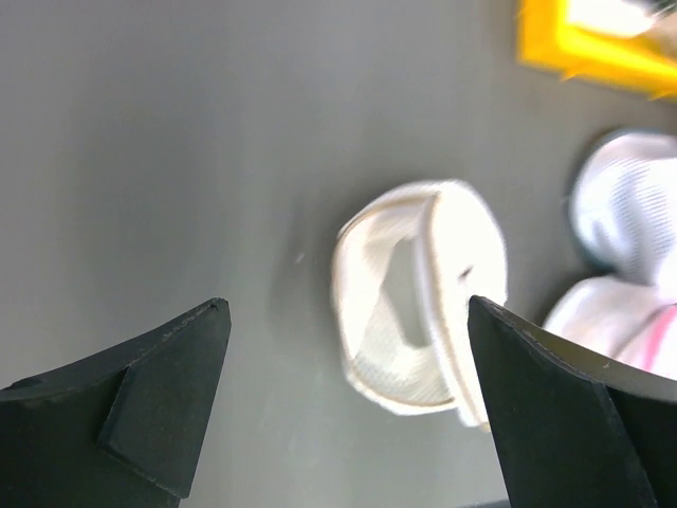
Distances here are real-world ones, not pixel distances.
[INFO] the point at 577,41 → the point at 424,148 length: 14.4 centimetres.
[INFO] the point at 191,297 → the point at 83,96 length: 14.8 centimetres.
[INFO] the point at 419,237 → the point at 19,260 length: 24.8 centimetres.
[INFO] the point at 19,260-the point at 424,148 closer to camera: The point at 19,260.
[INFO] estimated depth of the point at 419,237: 25.0 centimetres.
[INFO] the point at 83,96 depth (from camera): 26.2 centimetres.
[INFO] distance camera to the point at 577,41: 32.5 centimetres.
